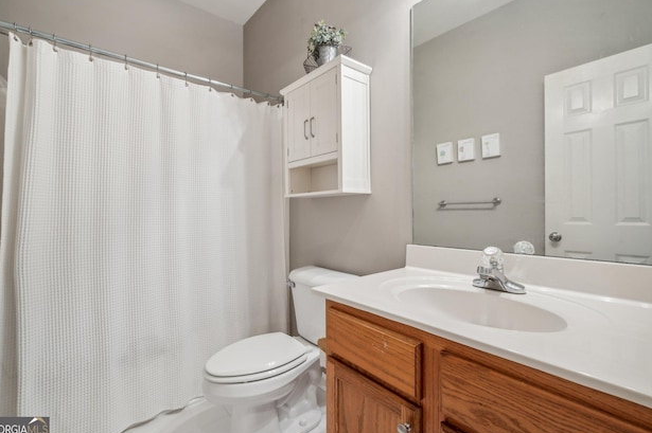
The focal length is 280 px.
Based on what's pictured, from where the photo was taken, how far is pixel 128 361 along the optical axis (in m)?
1.31

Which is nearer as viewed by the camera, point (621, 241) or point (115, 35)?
point (621, 241)

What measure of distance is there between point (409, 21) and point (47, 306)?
1.90 m

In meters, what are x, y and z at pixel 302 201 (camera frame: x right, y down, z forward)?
(-0.15, -0.10, 1.80)

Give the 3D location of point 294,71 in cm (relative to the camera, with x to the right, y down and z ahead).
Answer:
(-21, -95, 183)

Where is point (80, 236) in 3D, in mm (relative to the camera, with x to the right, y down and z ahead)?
(-1066, 87, 1202)

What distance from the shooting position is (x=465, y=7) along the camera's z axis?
107 centimetres

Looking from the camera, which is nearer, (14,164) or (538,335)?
(538,335)

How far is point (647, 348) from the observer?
1.62ft

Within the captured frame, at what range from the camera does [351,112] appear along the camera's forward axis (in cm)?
127

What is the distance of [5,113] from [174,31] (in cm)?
130

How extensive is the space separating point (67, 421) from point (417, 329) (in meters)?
1.51

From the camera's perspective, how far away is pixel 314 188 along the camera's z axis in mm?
1663

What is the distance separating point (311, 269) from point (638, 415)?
127 centimetres

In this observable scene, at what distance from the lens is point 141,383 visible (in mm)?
1345

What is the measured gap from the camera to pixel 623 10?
0.77 meters

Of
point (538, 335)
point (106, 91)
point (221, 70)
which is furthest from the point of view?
point (221, 70)

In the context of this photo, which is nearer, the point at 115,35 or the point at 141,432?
the point at 141,432

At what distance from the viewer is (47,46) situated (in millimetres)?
1114

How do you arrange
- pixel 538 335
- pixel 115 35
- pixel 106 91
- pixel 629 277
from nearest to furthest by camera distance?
pixel 538 335
pixel 629 277
pixel 106 91
pixel 115 35

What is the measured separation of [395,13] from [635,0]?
2.53 ft

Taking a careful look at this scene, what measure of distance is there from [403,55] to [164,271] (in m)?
1.51

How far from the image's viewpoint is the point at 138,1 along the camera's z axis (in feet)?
6.07
